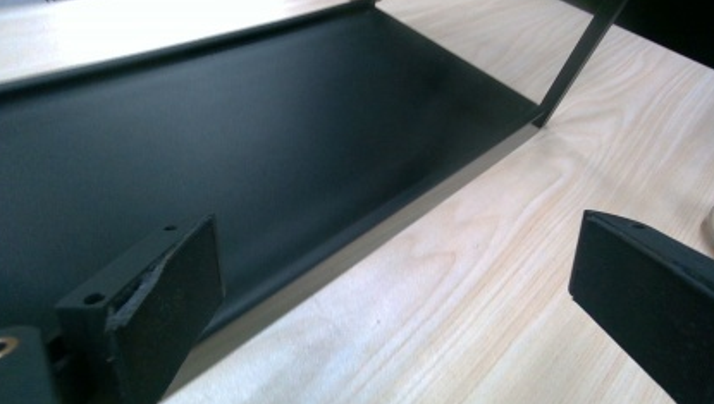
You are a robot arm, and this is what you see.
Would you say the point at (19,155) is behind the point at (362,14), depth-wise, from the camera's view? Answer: Nope
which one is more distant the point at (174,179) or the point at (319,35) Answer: The point at (319,35)
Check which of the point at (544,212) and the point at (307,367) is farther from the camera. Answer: The point at (544,212)
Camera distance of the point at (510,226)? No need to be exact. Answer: ~194 mm
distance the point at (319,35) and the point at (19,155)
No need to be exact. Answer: ~202 mm
